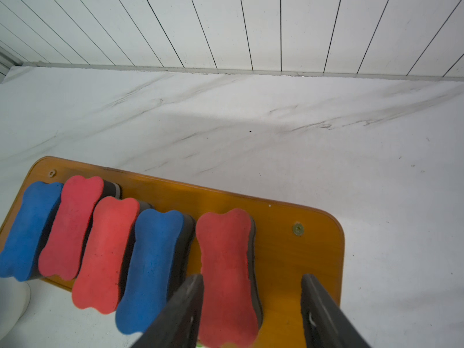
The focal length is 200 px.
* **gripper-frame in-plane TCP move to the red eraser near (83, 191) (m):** 0.13 to the left, 0.01 up
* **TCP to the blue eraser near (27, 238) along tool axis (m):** 0.05
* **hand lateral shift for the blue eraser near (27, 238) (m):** 0.17 to the left
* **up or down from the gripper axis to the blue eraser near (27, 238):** down
